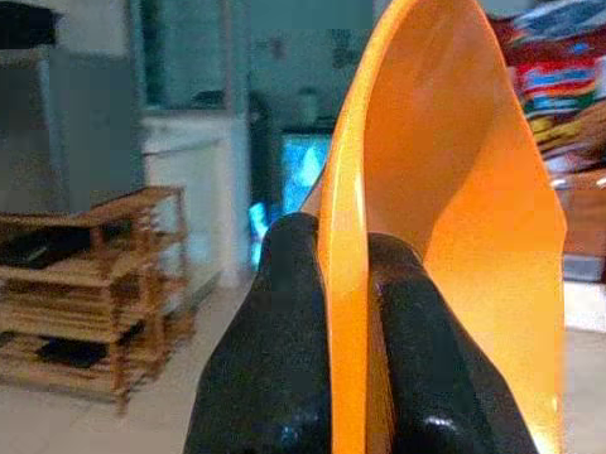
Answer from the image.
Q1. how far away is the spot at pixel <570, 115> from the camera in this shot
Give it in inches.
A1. 18.8 inches

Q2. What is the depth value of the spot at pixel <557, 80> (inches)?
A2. 18.7 inches

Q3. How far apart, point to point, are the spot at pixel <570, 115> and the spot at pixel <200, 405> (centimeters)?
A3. 50.7 centimeters

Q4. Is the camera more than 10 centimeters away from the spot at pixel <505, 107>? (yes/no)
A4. Yes

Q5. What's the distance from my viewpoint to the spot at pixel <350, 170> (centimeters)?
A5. 7.8 centimeters

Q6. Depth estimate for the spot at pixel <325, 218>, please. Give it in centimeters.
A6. 7.6 centimeters

